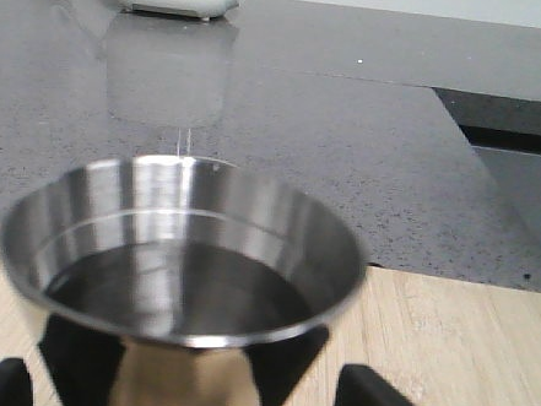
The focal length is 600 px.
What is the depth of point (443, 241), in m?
0.365
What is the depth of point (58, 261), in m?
0.119
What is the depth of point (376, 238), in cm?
36.0
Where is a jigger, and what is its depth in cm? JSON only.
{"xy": [182, 285], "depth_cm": 12.7}
